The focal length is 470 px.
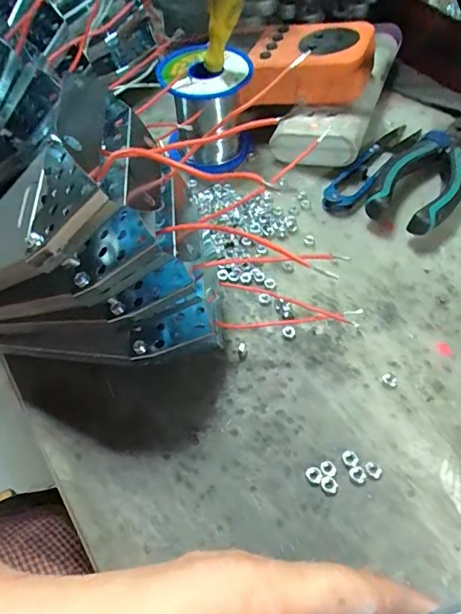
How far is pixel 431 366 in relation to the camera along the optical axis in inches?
9.98

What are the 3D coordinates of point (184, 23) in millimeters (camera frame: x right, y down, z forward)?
(-41, -256, 416)

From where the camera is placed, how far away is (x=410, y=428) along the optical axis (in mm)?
235

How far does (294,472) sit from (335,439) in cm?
2.6

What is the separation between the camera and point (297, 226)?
314mm

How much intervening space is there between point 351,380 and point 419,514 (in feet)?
0.22

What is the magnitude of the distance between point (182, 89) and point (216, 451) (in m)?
0.23

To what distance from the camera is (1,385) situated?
3.516 ft

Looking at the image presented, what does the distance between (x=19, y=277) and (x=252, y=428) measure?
0.424 ft

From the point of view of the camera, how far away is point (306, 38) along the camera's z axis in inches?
13.36

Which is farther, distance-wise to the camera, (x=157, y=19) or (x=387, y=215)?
(x=157, y=19)

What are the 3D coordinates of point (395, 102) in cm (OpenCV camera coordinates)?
(13.8, -17.1, 39.2)

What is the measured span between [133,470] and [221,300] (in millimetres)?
106

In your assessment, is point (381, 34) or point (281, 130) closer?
point (281, 130)

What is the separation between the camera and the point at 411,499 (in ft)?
0.71

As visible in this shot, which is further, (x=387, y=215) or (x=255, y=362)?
(x=387, y=215)

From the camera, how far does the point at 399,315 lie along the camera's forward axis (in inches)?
10.75

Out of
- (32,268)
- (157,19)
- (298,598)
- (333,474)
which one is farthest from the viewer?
(157,19)

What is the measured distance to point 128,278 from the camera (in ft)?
0.64

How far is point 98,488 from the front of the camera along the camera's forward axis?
22.2cm

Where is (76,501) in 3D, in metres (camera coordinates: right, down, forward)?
(-0.071, 0.090, 0.220)

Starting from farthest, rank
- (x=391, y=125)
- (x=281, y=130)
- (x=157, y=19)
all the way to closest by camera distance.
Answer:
(x=157, y=19) > (x=391, y=125) > (x=281, y=130)

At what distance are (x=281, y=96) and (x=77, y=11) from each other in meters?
0.16
